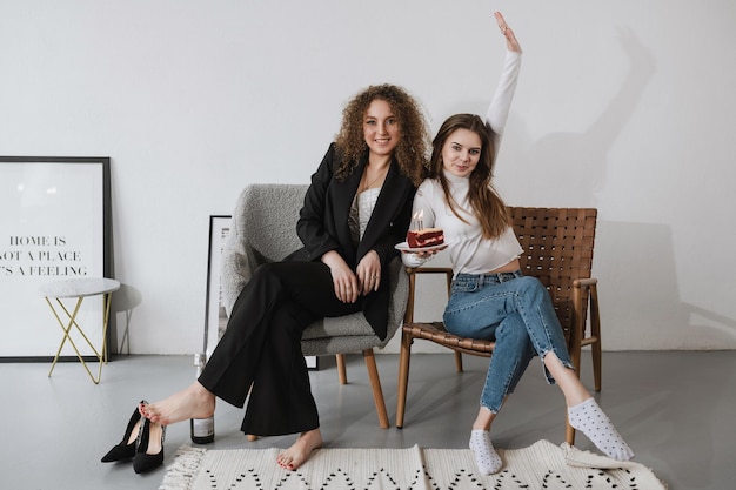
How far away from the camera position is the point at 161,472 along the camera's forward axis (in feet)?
6.76

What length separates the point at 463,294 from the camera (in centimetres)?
240

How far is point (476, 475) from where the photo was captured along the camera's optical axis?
2.04 m

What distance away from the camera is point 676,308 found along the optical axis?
344 cm

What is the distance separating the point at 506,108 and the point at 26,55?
2.28m

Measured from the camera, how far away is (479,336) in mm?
2262

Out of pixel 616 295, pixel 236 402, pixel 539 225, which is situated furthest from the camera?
pixel 616 295

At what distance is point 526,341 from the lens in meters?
2.10

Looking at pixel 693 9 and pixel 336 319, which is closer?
pixel 336 319

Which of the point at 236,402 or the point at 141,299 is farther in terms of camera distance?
the point at 141,299

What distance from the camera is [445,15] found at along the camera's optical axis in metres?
3.14

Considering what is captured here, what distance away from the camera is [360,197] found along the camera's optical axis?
8.22ft

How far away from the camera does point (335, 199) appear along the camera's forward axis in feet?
8.14

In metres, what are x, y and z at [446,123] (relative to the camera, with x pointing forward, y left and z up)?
(2.46, -0.30, 0.47)

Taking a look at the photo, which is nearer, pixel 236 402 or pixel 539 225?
pixel 236 402

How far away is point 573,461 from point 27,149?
2813mm

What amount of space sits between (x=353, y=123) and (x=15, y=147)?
1.76 m

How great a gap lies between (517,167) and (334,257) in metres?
1.36

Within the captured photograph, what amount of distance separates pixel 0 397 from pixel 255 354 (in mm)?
1338

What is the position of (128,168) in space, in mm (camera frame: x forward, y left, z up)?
(3152, 1181, 377)

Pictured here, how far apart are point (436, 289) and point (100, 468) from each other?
1.84m

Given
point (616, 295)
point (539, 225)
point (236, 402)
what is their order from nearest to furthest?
point (236, 402)
point (539, 225)
point (616, 295)

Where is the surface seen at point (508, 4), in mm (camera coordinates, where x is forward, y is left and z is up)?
(3154, -694, 1191)
